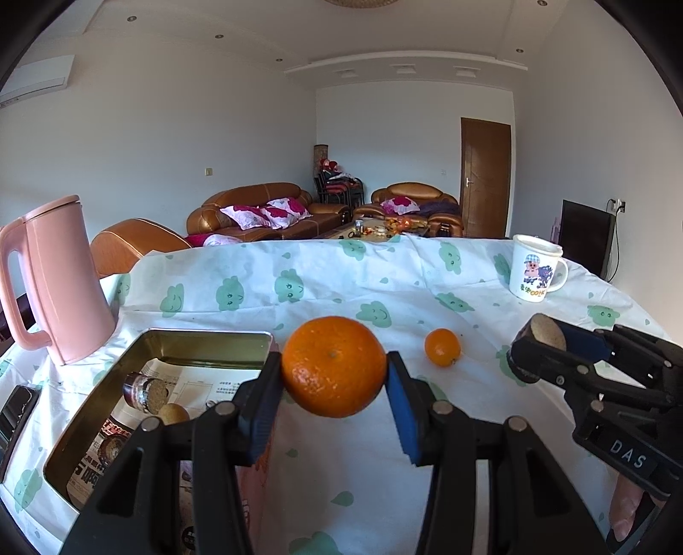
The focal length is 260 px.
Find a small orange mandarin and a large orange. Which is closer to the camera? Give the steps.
Small orange mandarin: pixel (442, 343), depth ≈ 23.4 cm
Large orange: pixel (333, 359), depth ≈ 9.9 cm
Depths: 9.9 < 23.4
Closer: large orange
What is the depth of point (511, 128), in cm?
293.2
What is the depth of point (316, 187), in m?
4.326
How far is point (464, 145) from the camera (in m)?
3.419
